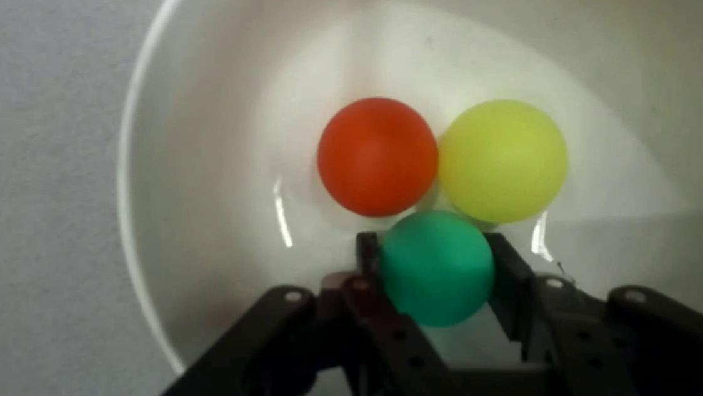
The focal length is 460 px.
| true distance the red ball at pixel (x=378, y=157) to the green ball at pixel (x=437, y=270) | 3.9 cm |
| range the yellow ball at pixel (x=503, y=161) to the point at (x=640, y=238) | 5.9 cm |
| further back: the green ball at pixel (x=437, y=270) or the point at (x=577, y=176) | the point at (x=577, y=176) |
